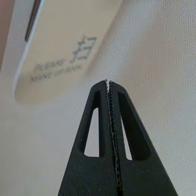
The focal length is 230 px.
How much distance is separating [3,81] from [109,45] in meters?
0.187

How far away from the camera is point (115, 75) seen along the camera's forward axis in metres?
0.268

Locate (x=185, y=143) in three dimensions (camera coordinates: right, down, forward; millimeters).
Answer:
(102, 53, 271)

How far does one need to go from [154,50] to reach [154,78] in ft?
0.104

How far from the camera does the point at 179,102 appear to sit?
9.94 inches

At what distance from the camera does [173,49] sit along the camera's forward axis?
9.09 inches

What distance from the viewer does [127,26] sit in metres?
0.239

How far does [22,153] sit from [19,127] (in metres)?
0.059

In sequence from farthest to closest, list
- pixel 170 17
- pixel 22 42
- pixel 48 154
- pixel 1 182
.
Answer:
pixel 1 182
pixel 48 154
pixel 22 42
pixel 170 17

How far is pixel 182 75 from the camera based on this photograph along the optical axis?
0.239 metres

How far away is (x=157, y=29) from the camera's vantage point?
229 millimetres

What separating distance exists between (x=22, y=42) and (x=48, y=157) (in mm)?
196

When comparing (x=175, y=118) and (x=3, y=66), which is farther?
(x=3, y=66)

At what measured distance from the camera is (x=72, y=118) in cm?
32.5

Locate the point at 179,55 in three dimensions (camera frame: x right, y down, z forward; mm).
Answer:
(81, -42, 232)

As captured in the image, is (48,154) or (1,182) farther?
(1,182)

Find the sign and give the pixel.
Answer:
(56, 53)

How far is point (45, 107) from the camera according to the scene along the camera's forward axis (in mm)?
336
